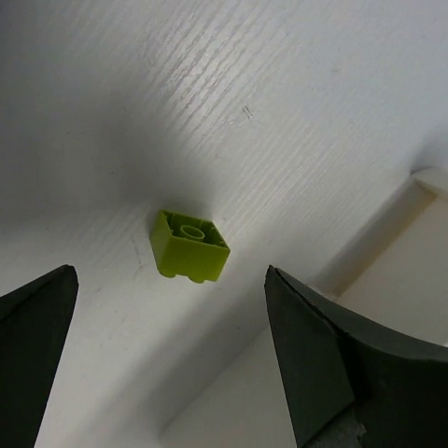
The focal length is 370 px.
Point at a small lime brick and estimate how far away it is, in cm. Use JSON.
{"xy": [189, 247], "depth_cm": 17.2}
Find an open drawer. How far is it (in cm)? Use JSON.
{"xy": [437, 252], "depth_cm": 20.0}
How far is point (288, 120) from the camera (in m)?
0.186
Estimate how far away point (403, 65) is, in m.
0.185
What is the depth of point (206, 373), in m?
0.257
